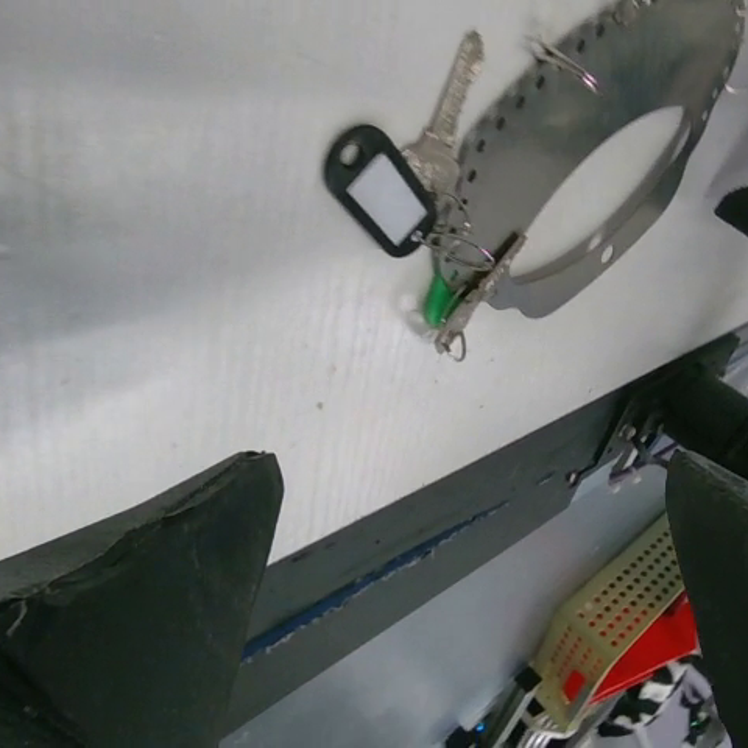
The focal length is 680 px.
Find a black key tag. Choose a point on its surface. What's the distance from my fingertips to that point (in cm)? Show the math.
Where the fingertips would meet: at (468, 465), depth ≈ 14.9 cm
Black key tag: at (376, 187), depth ≈ 19.1 cm
Forward = object depth − fingertip depth = 19.1 − 14.9 = 4.2 cm
Right of the fingertips ≈ -2.7 cm
Down from the fingertips ≈ -7.3 cm
Straight-line distance = √(forward² + right² + down²) = √(4.2² + (-2.7)² + (-7.3)²) = 8.8 cm
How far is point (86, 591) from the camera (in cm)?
7.7
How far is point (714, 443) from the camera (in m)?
0.51
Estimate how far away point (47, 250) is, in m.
0.13
